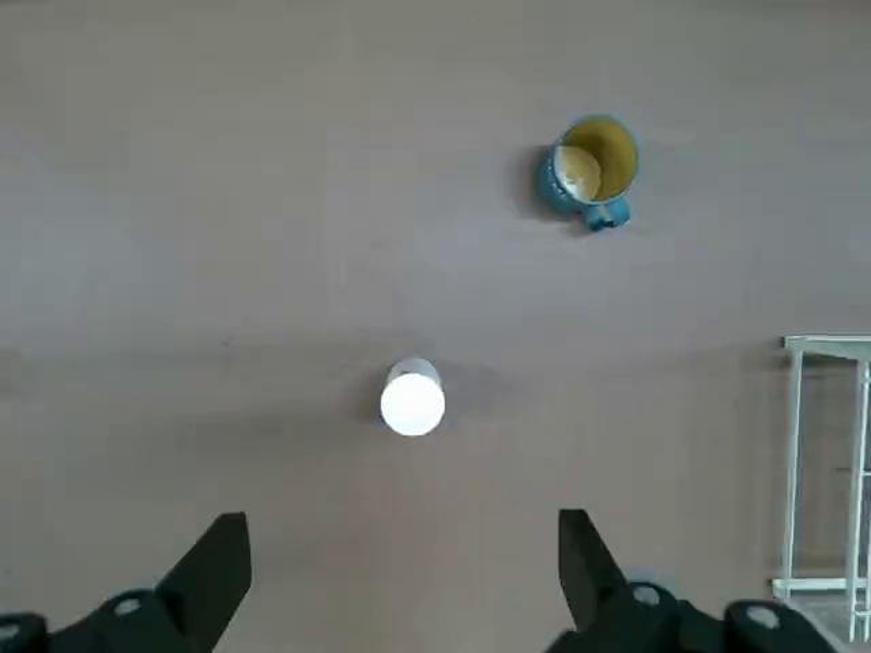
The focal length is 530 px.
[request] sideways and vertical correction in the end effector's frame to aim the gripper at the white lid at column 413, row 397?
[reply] left by 1.5 centimeters, then down by 4.6 centimeters
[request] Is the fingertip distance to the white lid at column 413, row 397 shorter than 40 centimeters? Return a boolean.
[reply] true
